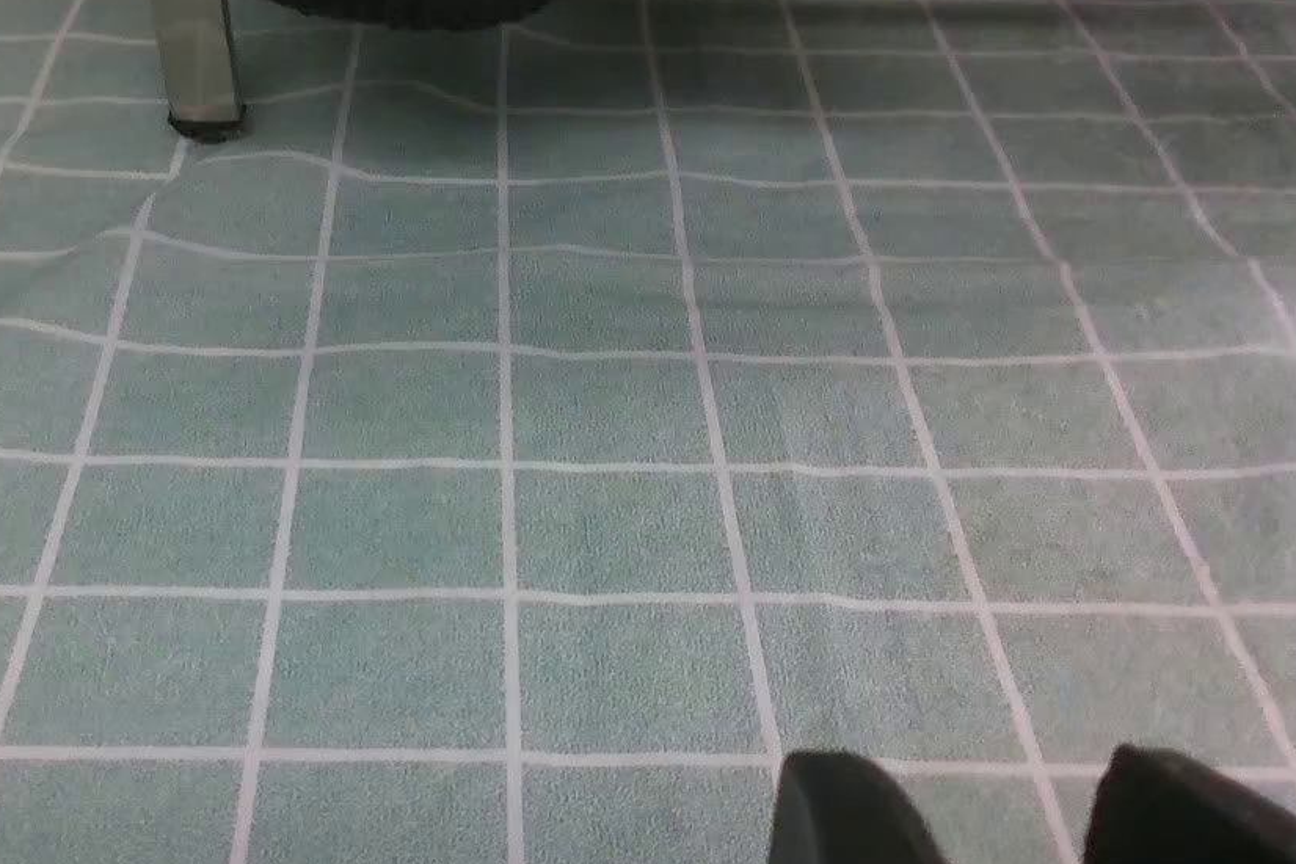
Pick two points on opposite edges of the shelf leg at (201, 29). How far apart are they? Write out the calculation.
True size ≈ 2.1 cm
Edge pixels: (155, 38), (229, 25)
Size in the image = √((229 - 155)² + (38 - 25)²) = 75 px
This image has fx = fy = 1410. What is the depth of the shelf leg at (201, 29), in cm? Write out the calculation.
Depth = focal length × true size / size in the image = 1410 × 2.1 / 75 = 39.5 cm
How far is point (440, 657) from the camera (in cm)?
27.4
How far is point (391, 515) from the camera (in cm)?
30.1
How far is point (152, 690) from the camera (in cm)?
26.9
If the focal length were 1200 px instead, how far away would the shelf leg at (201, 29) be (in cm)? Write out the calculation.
Depth = focal length × true size / size in the image = 1200 × 2.1 / 75 = 33.6 cm
